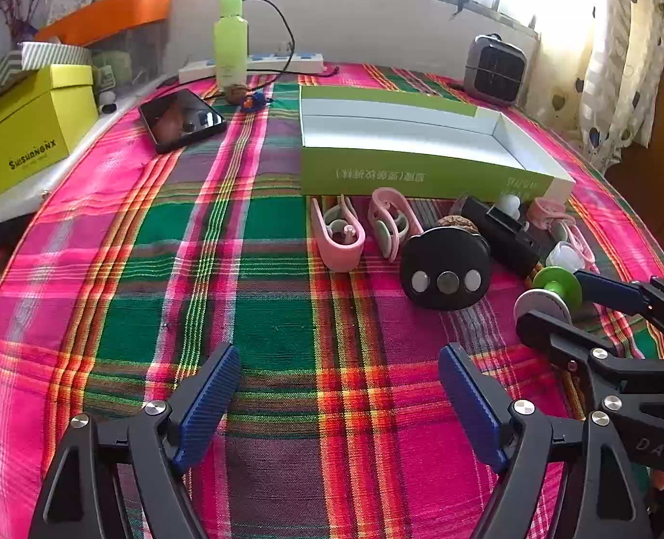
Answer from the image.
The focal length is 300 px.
depth from camera for the black phone near (180, 119)
About 25.3 cm
Of the disc near (444, 268) and the small grey heater near (494, 69), which sits deeper in the scene?
The small grey heater
Quick one: depth of the green bottle near (230, 38)?
About 28.5 cm
closer one? the power strip near (262, 64) / the spot at pixel (290, 355)
The spot at pixel (290, 355)
